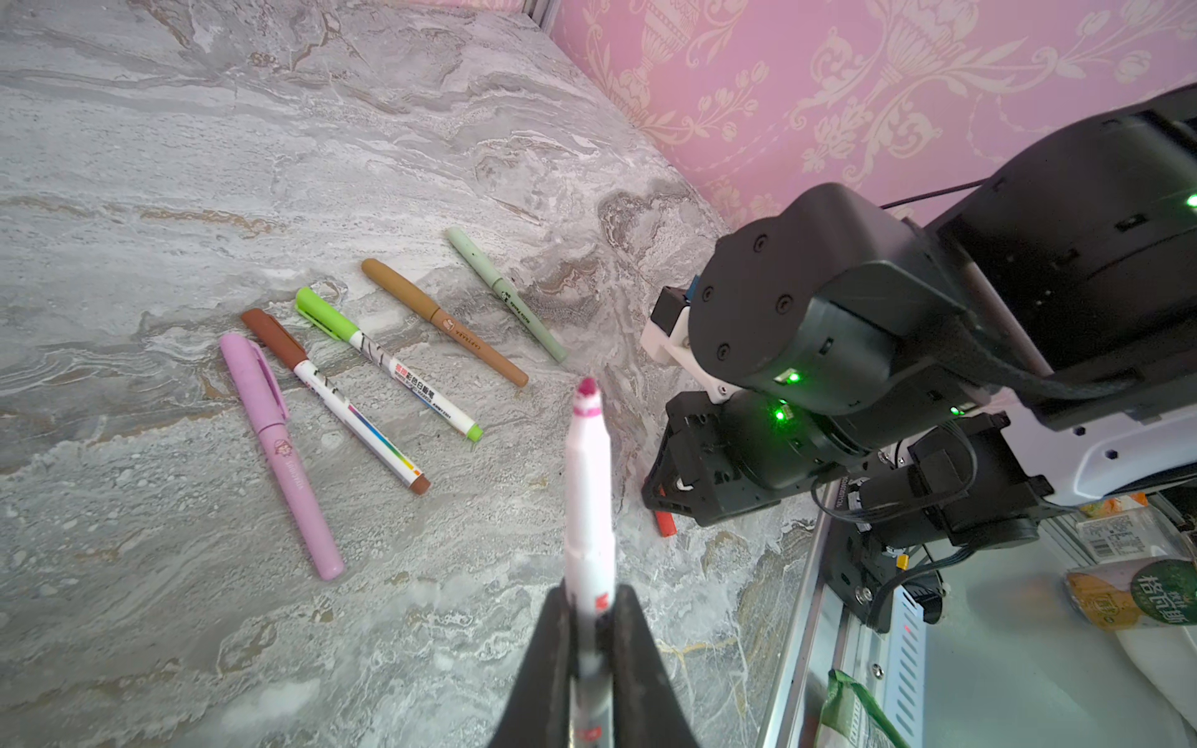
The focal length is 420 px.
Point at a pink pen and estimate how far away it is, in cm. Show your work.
Position in the image: (251, 372)
Endpoints: (236, 334), (334, 577)
Size in the image = sqrt((334 - 236)^2 + (577 - 334)^2) = 262 px
Physical size ≈ 13.7 cm
Distance from the camera = focal length * physical size / size in the image = 420 * 13.7 / 262 = 22.0 cm
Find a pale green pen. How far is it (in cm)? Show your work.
Position in the image: (463, 245)
Endpoints: (448, 229), (566, 357)
Size in the image = sqrt((566 - 448)^2 + (357 - 229)^2) = 174 px
Physical size ≈ 13.9 cm
Distance from the camera = focal length * physical size / size in the image = 420 * 13.9 / 174 = 33.6 cm
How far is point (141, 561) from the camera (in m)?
0.183
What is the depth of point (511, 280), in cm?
36.5
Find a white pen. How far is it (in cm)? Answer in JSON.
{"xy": [588, 442], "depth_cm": 7.8}
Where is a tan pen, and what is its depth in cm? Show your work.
Position in the image: (384, 276)
Endpoints: (364, 260), (526, 382)
Size in the image = sqrt((526 - 364)^2 + (382 - 260)^2) = 203 px
Physical size ≈ 13.8 cm
Distance from the camera = focal length * physical size / size in the image = 420 * 13.8 / 203 = 28.6 cm
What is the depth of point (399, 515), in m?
0.238
